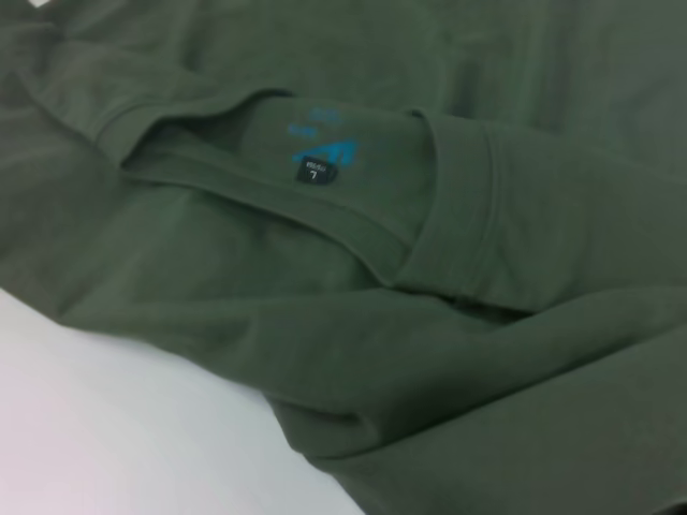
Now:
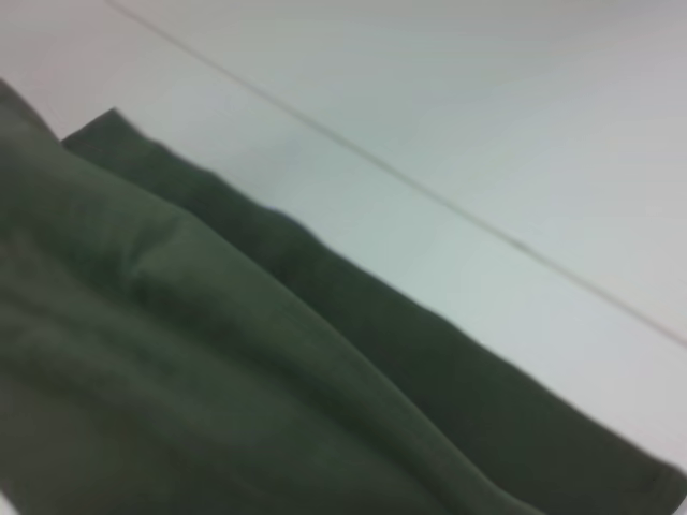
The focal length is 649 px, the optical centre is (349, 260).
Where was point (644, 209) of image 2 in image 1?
out of view
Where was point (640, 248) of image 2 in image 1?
out of view
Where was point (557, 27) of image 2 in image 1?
out of view
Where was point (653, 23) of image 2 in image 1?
out of view
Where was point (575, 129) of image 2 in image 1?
out of view
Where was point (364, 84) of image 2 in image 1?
out of view
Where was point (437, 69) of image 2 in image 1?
out of view
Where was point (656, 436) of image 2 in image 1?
out of view
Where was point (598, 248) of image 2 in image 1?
out of view
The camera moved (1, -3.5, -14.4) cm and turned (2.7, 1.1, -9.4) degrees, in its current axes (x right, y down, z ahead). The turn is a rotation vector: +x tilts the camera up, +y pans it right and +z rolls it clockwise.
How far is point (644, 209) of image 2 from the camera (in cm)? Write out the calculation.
Same point in image 1: out of view, so can't triangulate
Estimated depth: about 48.3 cm
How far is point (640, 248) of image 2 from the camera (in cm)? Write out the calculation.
Same point in image 1: out of view, so can't triangulate
Estimated depth: about 45.8 cm
